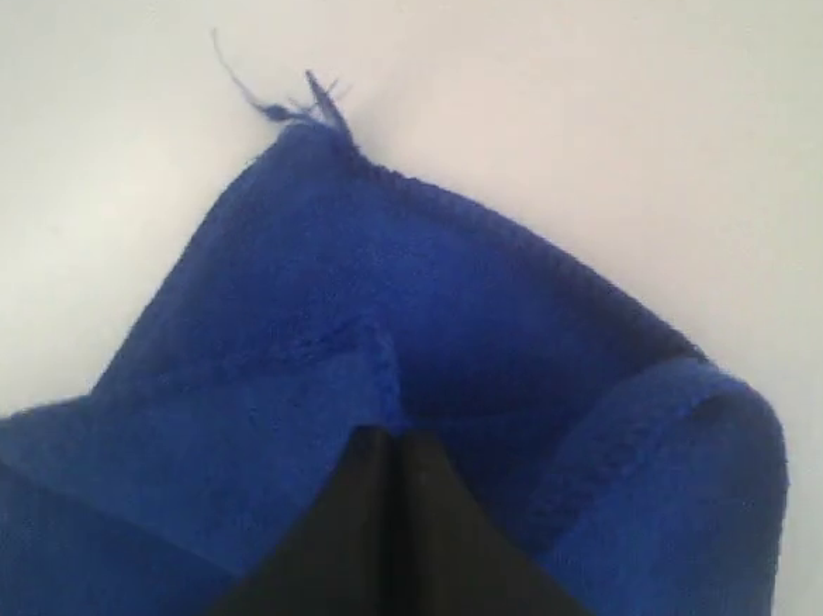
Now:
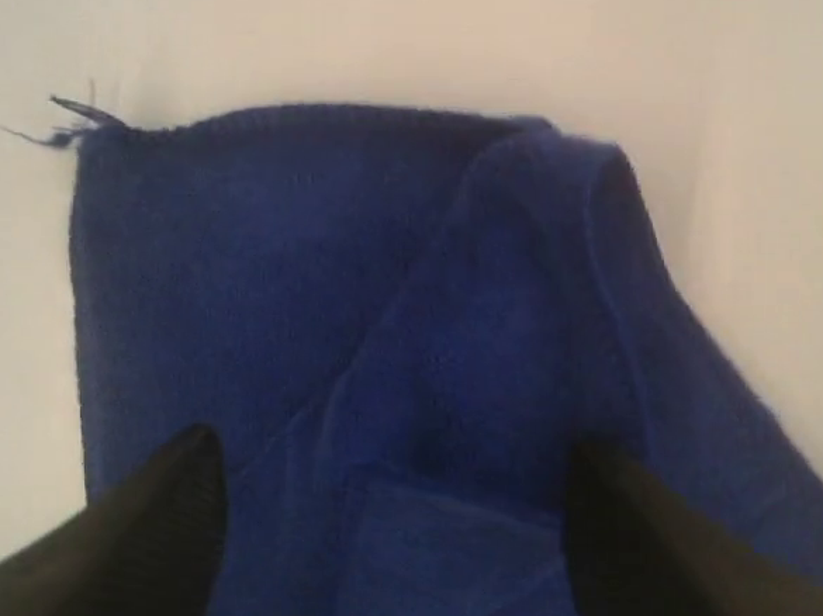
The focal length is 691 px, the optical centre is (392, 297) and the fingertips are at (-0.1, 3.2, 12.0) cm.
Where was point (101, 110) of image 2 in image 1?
[340, 113]
